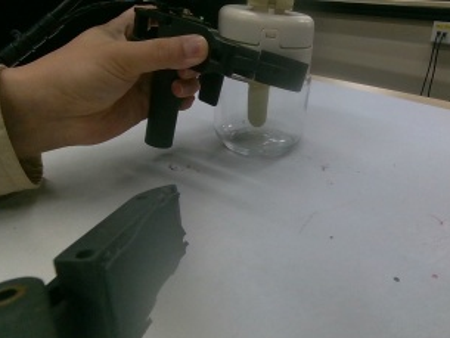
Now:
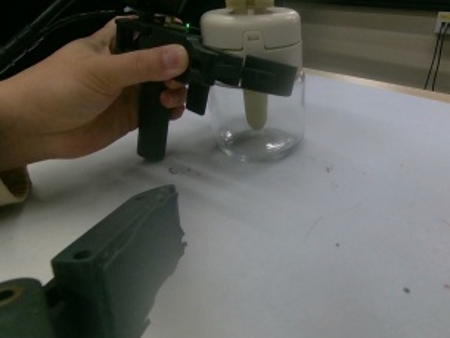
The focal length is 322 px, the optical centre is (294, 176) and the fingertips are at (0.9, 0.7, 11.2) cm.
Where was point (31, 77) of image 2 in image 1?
[52, 61]
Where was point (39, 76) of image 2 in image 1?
[59, 60]
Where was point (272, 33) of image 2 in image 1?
[288, 33]
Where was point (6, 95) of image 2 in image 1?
[27, 78]
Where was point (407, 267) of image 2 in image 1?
[398, 258]
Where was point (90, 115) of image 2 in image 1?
[110, 100]
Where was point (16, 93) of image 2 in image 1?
[38, 76]
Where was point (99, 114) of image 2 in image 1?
[118, 99]
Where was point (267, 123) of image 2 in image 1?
[267, 121]
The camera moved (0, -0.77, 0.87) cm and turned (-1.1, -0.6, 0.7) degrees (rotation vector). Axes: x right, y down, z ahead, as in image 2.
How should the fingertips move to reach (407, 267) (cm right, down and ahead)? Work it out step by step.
Match in image 1: (398, 258)
Lens distortion: small
With the camera's turn undone = (398, 258) rotated by (1.1, 0.6, -0.7) degrees = (402, 250)
Shift in y = 250 − 267 = -17 px
Pixels from centre = 250 − 176 = 74 px
Depth = (focal length × move down − pixels from centre × move ahead) / shift = (322 × (-0.77) − 74 × 0.87) / (-17) = (-247.94 − 64.38) / (-17) = -312.32 / (-17) = 18.4 cm
Right of the camera = (x − centre x) × depth / focal length = (407 − 294) × 18.4 / 322 = 6.5 cm
Down from the camera = (y − centre y) × depth / focal length = (267 − 176) × 18.4 / 322 = 5.2 cm
Offset = (right, down, depth) − fingertips = (6.5, 5.2, 18.4) − (0.9, 0.7, 11.2) = (5.6, 4.5, 7.2) cm
Would closing now pinch that exact spot? no
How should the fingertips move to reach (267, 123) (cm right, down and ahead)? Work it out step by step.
Match in image 1: (267, 121)
Lens distortion: small
With the camera's turn undone = (267, 121) rotated by (1.1, 0.6, -0.7) degrees = (270, 115)
Shift in y = 115 − 123 = -8 px, too small to triangulate
Depth ≈ 26.2 cm
Right of the camera = (x − centre x) × depth / focal length = (267 − 294) × 26.2 / 322 = -2.2 cm
Down from the camera = (y − centre y) × depth / focal length = (123 − 176) × 26.2 / 322 = -4.3 cm
Offset = (right, down, depth) − fingertips = (-2.2, -4.3, 26.2) − (0.9, 0.7, 11.2) = (-3.1, -5.0, 15.0) cm
Would closing now pinch that exact spot? no
